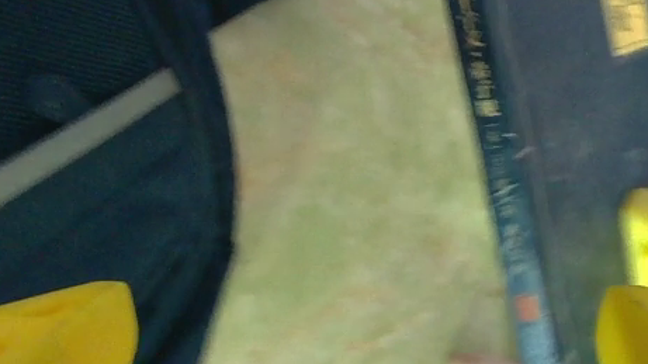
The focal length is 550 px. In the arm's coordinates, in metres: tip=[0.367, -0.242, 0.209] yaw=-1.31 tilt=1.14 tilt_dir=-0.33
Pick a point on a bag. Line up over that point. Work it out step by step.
Bag: pixel (51, 121)
Where the gripper would land: (56, 282)
Offset right in the image ≈ -0.013 m
Offset up in the image ≈ 0.048 m
Image right, in the arm's axes = (cos(yaw), sin(yaw)) = (cos(-1.31), sin(-1.31)) = (0.258, -0.966)
Image up, in the arm's axes = (-sin(yaw), cos(yaw)) = (0.966, 0.258)
Move = offset right × image right + offset up × image up = -0.013 × (0.258, -0.966) + 0.048 × (0.966, 0.258) = (0.043, 0.025) m
Target = tip + move = (0.367, -0.242) + (0.043, 0.025) = (0.410, -0.217) m
Distance to move = √(0.043² + 0.025²) = 0.050 m
Lined up before the move (within 0.02 m)? 0.050 ≥ 0.02, so no
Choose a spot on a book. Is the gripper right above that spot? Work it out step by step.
Book: pixel (569, 121)
Where the gripper would land: (56, 282)
Offset right in the image ≈ 0.064 m
Offset up in the image ≈ 0.042 m
Image right, in the arm's axes = (cos(yaw), sin(yaw)) = (cos(-1.31), sin(-1.31)) = (0.258, -0.966)
Image up, in the arm's axes = (-sin(yaw), cos(yaw)) = (0.966, 0.258)
Move = offset right × image right + offset up × image up = 0.064 × (0.258, -0.966) + 0.042 × (0.966, 0.258) = (0.057, -0.051) m
Target = tip + move = (0.367, -0.242) + (0.057, -0.051) = (0.424, -0.293) m
Distance to move = √(0.057² + (-0.051)²) = 0.076 m
Lined up (within 0.02 m)? 0.076 ≥ 0.02, so no
